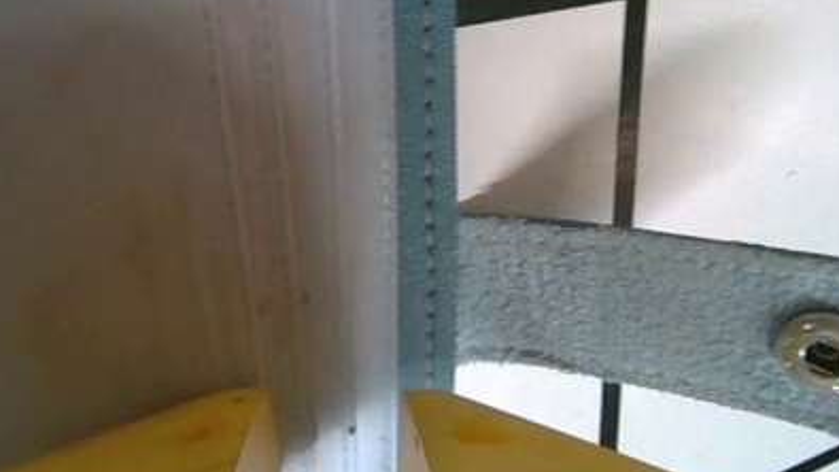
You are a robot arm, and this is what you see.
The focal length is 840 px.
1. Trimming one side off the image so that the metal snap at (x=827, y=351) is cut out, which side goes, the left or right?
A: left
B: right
B
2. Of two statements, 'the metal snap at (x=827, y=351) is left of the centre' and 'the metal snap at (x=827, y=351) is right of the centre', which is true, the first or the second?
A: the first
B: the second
B
